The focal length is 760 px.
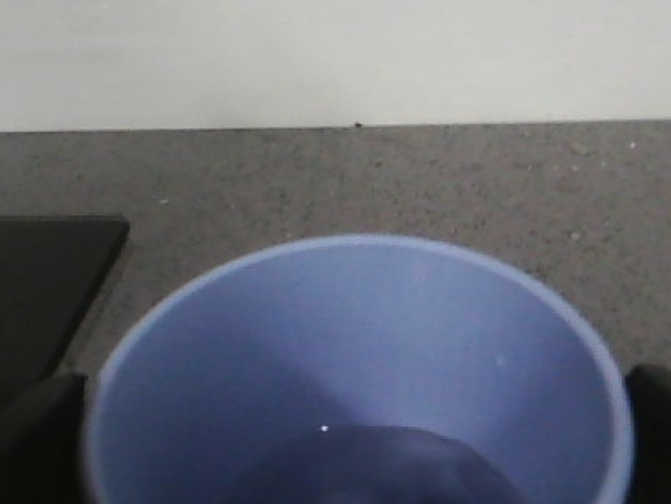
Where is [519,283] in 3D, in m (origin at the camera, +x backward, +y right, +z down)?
(-0.124, 0.030, 0.005)

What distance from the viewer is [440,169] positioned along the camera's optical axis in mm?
389

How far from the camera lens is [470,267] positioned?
12.9 centimetres

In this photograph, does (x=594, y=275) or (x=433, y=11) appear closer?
(x=594, y=275)

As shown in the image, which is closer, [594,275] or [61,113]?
[594,275]

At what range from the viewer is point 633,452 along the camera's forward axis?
0.345ft

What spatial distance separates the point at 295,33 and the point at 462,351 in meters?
0.30

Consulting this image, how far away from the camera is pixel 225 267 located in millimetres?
125

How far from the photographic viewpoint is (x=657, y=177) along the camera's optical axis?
1.219ft

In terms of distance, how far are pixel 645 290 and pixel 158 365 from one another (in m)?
0.24

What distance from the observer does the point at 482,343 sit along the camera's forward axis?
0.13m

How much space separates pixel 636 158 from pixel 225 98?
0.22 m

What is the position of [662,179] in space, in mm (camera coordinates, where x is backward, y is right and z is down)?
(-370, 161, -36)

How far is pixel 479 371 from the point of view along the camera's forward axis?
0.13 m

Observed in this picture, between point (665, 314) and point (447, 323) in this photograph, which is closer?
point (447, 323)

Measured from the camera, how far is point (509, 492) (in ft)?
0.42

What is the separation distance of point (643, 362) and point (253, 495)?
0.613 feet

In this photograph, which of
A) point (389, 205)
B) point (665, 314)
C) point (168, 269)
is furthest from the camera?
point (389, 205)

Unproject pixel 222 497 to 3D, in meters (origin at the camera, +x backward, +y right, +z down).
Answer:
(-0.129, -0.019, 0.041)

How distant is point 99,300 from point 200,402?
0.21 m

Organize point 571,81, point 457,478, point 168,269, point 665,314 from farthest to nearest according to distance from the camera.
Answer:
1. point 571,81
2. point 168,269
3. point 665,314
4. point 457,478

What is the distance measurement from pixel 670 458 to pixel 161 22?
367mm

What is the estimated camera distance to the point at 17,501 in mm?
89
